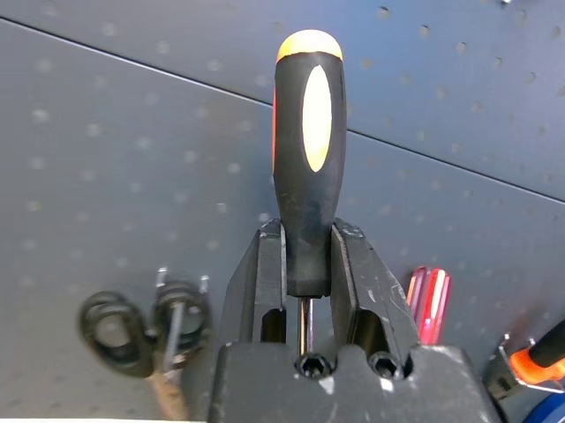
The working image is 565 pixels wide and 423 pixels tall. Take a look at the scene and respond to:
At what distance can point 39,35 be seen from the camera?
156 mm

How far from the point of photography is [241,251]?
21.1 cm

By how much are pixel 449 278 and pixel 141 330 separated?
185mm

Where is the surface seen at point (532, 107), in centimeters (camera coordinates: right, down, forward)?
(15.1, -6.2, 20.5)

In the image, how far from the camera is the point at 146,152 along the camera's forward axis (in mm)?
182

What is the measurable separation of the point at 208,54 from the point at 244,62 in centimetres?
1.8

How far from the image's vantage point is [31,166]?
0.578 feet

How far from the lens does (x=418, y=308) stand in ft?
0.701

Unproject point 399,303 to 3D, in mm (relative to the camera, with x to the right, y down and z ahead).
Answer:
(28, 22, 82)

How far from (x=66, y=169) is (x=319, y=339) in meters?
0.183

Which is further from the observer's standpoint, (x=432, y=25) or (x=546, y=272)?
(x=546, y=272)

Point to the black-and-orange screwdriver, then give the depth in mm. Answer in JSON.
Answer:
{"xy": [307, 167], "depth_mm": 109}

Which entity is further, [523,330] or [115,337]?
[523,330]

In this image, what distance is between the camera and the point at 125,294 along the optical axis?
0.211m

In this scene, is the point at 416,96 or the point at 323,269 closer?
the point at 323,269

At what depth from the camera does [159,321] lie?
0.184 m

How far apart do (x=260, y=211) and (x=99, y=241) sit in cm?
9.3

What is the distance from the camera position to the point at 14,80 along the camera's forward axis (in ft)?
0.529
